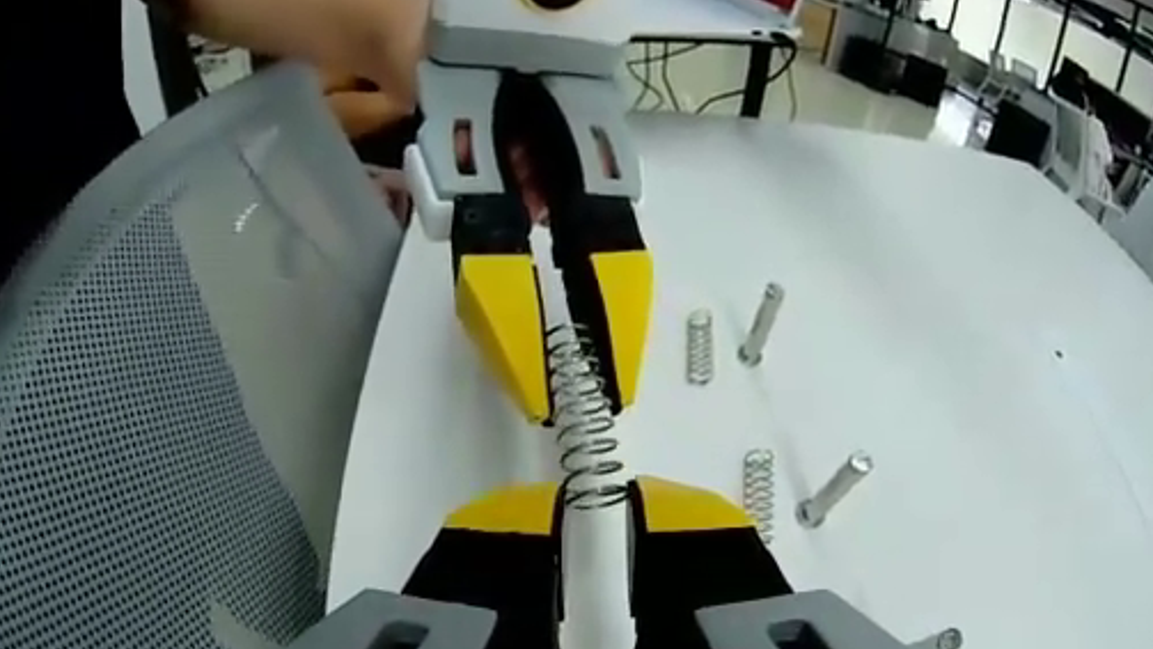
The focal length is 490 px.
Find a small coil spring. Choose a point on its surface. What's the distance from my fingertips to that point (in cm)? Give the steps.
Where the fingertips would meet: pixel (594, 493), depth ≈ 12.5 cm
Small coil spring: pixel (585, 423), depth ≈ 12.6 cm
Ahead = object depth - fingertip depth = 12.6 - 12.5 = 0.1 cm
Right of the fingertips ≈ -0.3 cm
Down from the fingertips ≈ -2.1 cm
Total distance = sqrt(ahead^2 + right^2 + down^2) = sqrt(0.1^2 + (-0.3)^2 + (-2.1)^2) = 2.1 cm
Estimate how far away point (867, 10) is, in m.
3.72
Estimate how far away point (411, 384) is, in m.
0.27
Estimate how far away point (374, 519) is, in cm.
19.8
